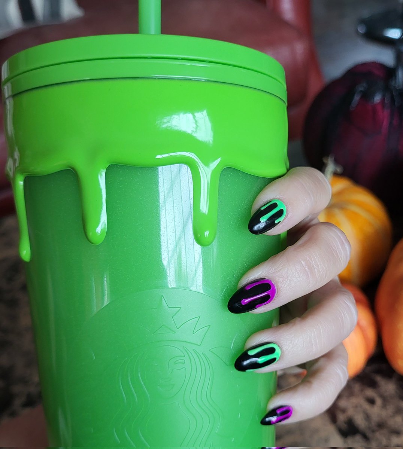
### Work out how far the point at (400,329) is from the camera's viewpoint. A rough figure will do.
It's about 30cm away.

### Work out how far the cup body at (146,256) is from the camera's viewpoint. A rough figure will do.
It's about 20cm away.

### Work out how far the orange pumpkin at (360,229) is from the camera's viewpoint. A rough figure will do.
It's about 37cm away.

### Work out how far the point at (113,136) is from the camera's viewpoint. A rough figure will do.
It's about 19cm away.

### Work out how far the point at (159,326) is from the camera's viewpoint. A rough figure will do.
It's about 20cm away.

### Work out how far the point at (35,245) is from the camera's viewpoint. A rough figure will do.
It's about 21cm away.

